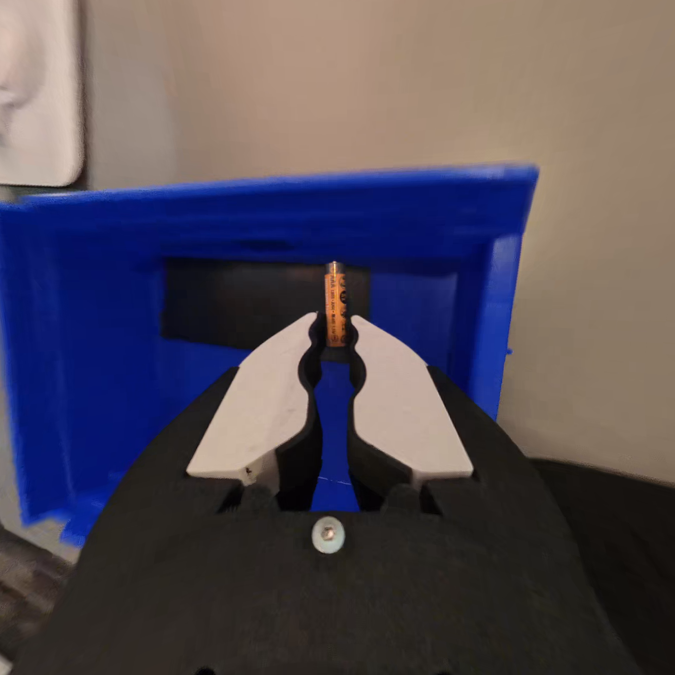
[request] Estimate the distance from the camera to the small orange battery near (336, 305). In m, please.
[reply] 0.136 m.
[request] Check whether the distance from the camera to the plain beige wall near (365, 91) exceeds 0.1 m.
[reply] Yes.
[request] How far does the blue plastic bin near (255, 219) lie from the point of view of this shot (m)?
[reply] 0.147 m.
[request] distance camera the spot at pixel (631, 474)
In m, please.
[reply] 0.183 m.
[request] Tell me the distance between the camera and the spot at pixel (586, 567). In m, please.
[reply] 0.181 m.
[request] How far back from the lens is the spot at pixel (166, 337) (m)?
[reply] 0.262 m.
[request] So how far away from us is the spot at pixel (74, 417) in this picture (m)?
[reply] 0.220 m.
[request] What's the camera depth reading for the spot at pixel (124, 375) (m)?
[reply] 0.248 m.
